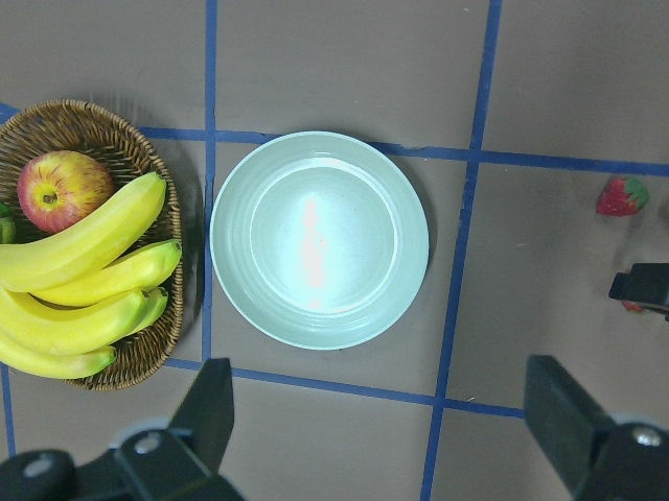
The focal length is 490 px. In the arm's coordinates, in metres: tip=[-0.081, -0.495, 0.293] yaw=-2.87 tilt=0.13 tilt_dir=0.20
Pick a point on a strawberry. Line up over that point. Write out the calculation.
Strawberry: at (623, 197)
Where the gripper would land: (404, 231)
Gap right in the picture ~ 0.170 m
Gap up in the picture ~ 0.032 m
Picture right, in the arm's axes = (cos(yaw), sin(yaw)) = (cos(-2.87), sin(-2.87)) = (-0.963, -0.268)
Picture up, in the arm's axes = (-sin(yaw), cos(yaw)) = (0.268, -0.963)
Move = gap right * picture right + gap up * picture up = 0.170 * (-0.963, -0.268) + 0.032 * (0.268, -0.963) = (-0.155, -0.076) m
New position = tip + move = (-0.081, -0.495) + (-0.155, -0.076) = (-0.236, -0.571) m
Length of the move = sqrt((-0.155)**2 + (-0.076)**2) = 0.173 m
Lined up before the move (within 0.02 m)? 0.173 >= 0.02, so no
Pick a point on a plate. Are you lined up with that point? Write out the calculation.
Plate: at (319, 244)
Where the gripper would land: (404, 231)
Gap right in the picture ~ -0.078 m
Gap up in the picture ~ -0.014 m
Picture right, in the arm's axes = (cos(yaw), sin(yaw)) = (cos(-2.87), sin(-2.87)) = (-0.963, -0.268)
Picture up, in the arm's axes = (-sin(yaw), cos(yaw)) = (0.268, -0.963)
Move = gap right * picture right + gap up * picture up = -0.078 * (-0.963, -0.268) + (-0.014) * (0.268, -0.963) = (0.071, 0.034) m
New position = tip + move = (-0.081, -0.495) + (0.071, 0.034) = (-0.010, -0.461) m
Length of the move = sqrt(0.071**2 + 0.034**2) = 0.079 m
Lined up (within 0.02 m)? 0.079 >= 0.02, so no
